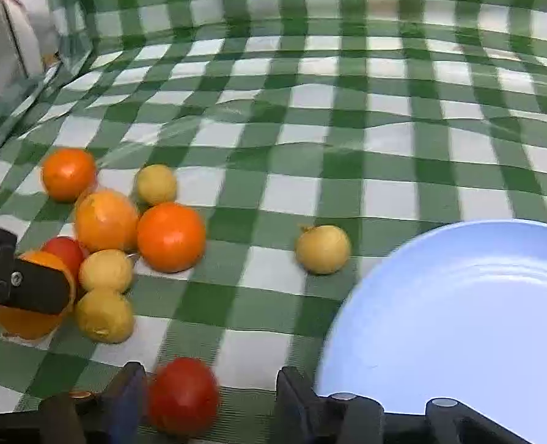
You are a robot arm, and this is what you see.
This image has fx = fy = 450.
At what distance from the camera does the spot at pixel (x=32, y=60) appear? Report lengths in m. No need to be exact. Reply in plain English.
In camera coordinates, the spot at pixel (x=32, y=60) has a depth of 0.41m.

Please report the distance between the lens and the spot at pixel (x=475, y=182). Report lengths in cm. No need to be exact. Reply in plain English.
The z-distance from the camera to the spot at pixel (x=475, y=182) is 27cm.

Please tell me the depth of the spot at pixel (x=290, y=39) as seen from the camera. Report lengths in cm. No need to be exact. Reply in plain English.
In camera coordinates, the spot at pixel (x=290, y=39) has a depth of 43cm.

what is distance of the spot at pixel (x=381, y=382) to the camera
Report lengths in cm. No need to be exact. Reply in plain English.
From where the picture was taken, the spot at pixel (x=381, y=382) is about 18cm away.

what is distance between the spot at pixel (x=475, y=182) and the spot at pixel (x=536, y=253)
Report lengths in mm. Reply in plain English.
The actual distance between the spot at pixel (x=475, y=182) and the spot at pixel (x=536, y=253) is close to 79mm.

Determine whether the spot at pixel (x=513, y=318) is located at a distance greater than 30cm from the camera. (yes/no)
no

